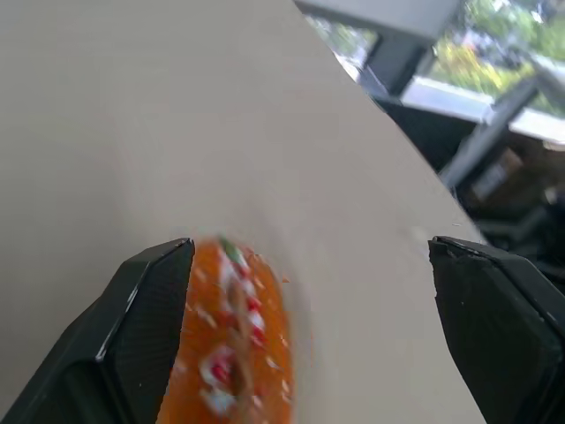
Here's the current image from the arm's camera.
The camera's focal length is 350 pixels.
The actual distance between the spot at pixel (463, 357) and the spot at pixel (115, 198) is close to 152 mm.
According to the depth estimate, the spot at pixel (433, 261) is 98 mm from the camera.
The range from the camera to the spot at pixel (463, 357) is 79 mm.
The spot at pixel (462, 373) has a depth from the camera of 78 mm.
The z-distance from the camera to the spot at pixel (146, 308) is 69 mm.
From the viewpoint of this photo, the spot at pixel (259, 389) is 111 mm away.
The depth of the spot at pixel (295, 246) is 182 mm.
